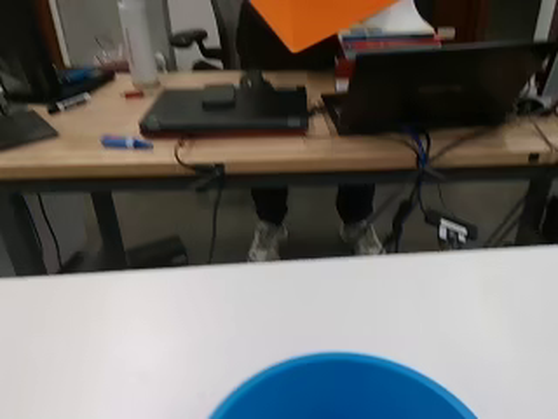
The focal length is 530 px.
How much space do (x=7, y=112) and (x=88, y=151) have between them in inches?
12.77

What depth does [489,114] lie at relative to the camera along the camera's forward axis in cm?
113.2

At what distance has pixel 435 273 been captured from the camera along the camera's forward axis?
1.853 ft

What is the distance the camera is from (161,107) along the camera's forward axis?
3.978 ft

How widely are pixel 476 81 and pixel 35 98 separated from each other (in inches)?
40.73

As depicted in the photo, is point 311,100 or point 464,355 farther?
point 311,100

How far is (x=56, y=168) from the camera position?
1.067 meters

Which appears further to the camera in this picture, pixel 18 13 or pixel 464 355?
pixel 18 13

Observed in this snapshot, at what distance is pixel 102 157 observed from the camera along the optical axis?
3.551ft

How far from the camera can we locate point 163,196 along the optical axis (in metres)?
2.469

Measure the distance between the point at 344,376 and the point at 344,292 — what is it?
21.1cm

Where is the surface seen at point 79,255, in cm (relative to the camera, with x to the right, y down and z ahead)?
(-77.7, 17.8, 204.8)

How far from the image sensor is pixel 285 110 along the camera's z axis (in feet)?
3.865

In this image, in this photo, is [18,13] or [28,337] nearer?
[28,337]

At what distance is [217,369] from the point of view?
0.468 m

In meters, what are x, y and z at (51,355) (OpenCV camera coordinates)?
(-0.210, 0.133, 0.487)

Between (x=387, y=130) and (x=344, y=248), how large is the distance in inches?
38.12

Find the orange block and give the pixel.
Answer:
[314,20]
